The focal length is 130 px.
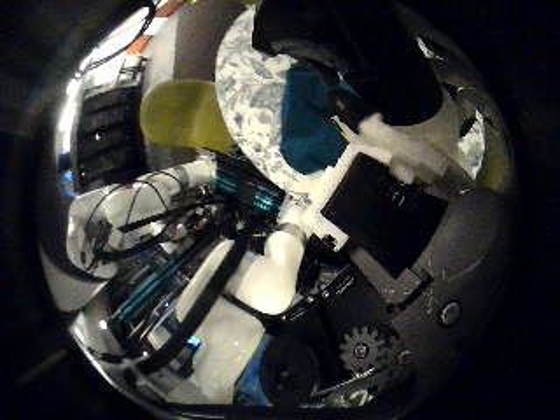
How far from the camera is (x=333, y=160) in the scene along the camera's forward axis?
0.27 m

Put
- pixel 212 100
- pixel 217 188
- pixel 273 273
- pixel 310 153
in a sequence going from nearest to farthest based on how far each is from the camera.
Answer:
pixel 273 273
pixel 310 153
pixel 217 188
pixel 212 100

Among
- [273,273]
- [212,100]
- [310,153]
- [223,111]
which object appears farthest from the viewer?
[212,100]

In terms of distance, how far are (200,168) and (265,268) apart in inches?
19.06

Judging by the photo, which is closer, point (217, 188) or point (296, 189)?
point (296, 189)

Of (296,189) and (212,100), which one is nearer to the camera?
(296,189)

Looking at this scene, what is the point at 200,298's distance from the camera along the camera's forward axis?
0.15 m

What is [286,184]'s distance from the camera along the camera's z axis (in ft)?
1.26

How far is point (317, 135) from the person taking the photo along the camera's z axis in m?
0.25

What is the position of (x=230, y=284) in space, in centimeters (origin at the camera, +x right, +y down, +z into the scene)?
(-8.2, 13.1, 19.8)

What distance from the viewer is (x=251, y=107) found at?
0.32m

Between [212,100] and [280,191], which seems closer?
[280,191]

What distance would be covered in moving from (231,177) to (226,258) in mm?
387

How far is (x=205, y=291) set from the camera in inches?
6.32

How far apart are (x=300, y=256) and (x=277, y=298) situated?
107 mm

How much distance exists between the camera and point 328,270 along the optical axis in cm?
125.1

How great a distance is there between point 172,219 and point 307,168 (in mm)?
389

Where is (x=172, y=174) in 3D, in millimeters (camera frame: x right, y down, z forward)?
(-375, -114, 384)

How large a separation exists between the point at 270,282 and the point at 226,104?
19.16 inches

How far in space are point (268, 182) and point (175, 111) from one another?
82.9 cm

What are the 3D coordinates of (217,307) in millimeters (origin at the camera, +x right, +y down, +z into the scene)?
(-96, 158, 166)

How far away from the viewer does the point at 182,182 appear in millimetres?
423

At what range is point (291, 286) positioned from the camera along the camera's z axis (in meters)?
0.22
